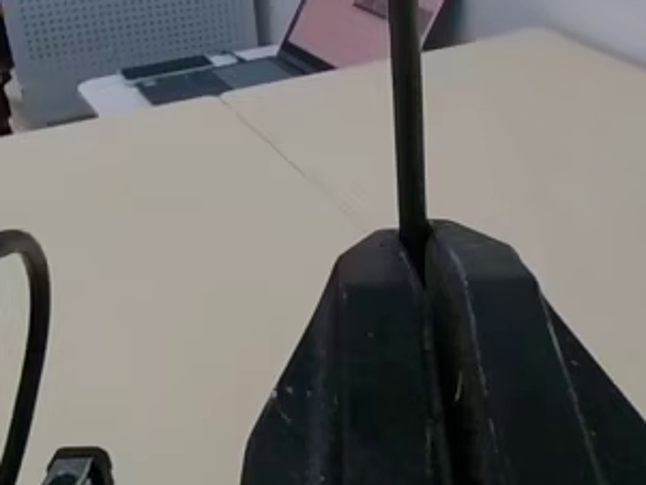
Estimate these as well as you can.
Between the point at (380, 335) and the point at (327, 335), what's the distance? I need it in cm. about 0.5 centimetres
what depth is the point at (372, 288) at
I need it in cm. about 7.7 centimetres
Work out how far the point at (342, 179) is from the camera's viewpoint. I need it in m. about 0.633 metres
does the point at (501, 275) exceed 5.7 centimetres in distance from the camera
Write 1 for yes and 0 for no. 1
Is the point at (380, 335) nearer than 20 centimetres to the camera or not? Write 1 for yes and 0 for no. 1
